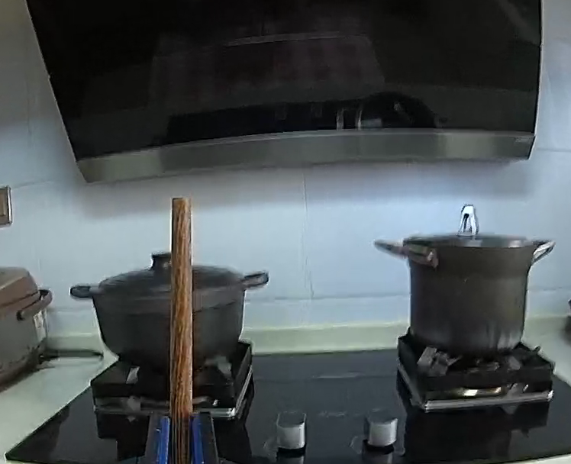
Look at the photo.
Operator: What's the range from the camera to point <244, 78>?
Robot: 78.7 cm
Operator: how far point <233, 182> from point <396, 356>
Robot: 46.9 cm
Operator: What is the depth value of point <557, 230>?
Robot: 95.2 cm
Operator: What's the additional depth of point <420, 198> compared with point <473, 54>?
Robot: 19.8 cm
